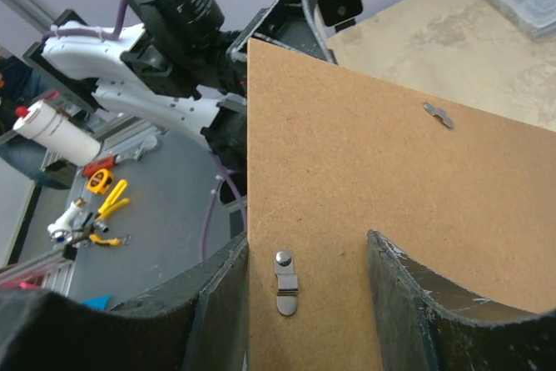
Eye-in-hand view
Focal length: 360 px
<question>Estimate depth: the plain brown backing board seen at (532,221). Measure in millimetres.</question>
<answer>213 mm</answer>
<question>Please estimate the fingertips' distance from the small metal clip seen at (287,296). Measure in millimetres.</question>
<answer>30 mm</answer>
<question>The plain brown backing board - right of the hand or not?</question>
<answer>yes</answer>
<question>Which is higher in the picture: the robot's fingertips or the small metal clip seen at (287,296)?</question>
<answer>the robot's fingertips</answer>
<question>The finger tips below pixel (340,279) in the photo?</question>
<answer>no</answer>
